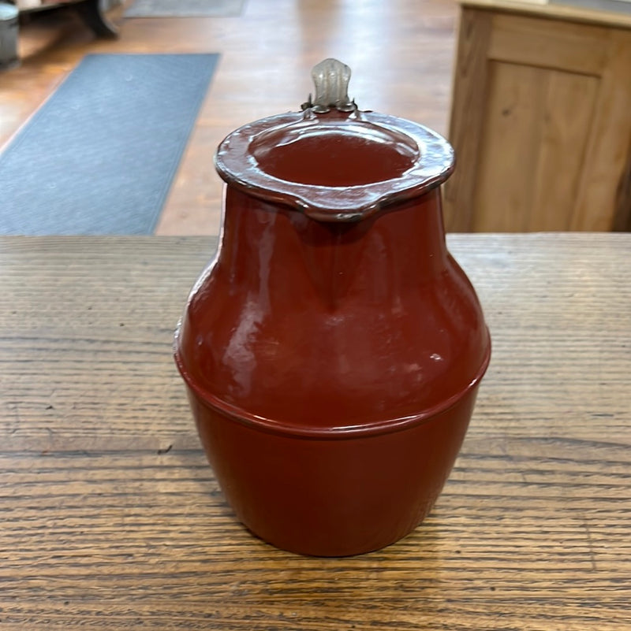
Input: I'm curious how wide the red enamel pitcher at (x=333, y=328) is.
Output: 13.4 cm
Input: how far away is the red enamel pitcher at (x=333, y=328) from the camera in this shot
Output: 48.6 cm
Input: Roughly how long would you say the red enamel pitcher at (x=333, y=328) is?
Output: 21.4 cm
